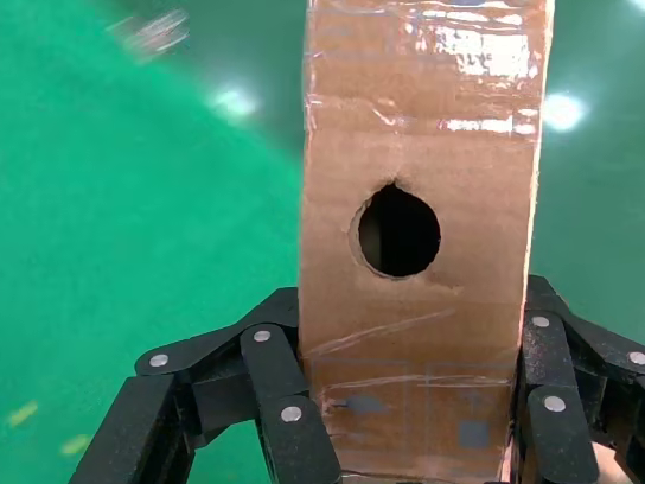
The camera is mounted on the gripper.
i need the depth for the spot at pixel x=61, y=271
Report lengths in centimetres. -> 57.8 centimetres
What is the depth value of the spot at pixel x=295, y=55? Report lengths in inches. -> 25.4 inches
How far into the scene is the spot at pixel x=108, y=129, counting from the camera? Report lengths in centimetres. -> 61.9 centimetres
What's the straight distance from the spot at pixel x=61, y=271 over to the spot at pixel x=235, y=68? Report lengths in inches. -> 11.7 inches
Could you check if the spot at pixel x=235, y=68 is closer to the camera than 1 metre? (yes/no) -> yes
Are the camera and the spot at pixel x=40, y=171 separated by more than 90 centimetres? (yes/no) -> no
